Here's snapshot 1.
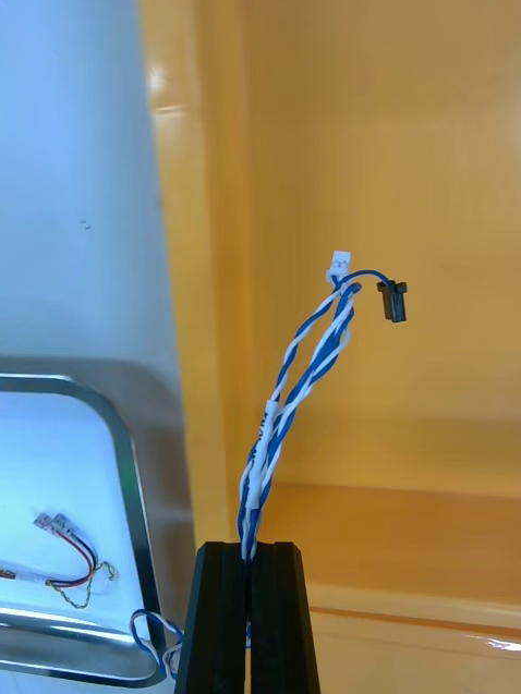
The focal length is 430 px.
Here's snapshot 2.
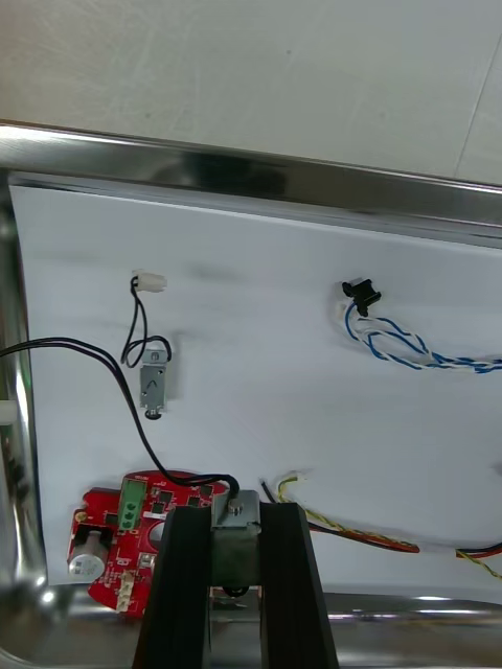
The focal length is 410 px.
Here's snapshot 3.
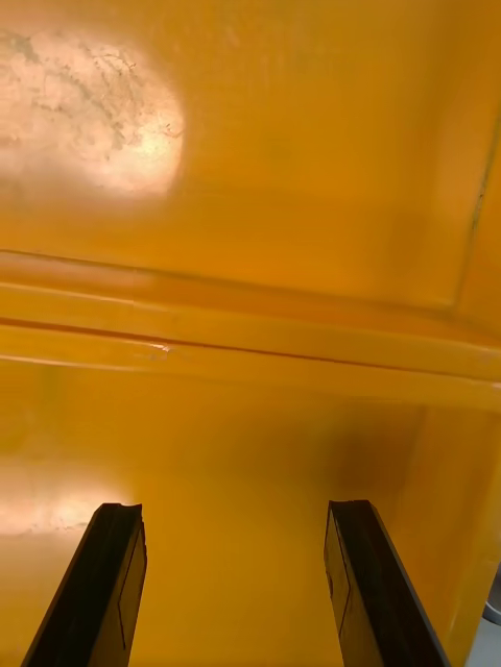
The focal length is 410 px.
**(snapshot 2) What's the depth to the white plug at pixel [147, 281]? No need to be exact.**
Looking through the camera, the white plug at pixel [147, 281] is about 15 cm away.

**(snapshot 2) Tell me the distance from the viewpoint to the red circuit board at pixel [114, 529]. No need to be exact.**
The photo places the red circuit board at pixel [114, 529] at a depth of 20 cm.

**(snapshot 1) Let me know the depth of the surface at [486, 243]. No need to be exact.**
The camera is separated from the surface at [486, 243] by 19 cm.

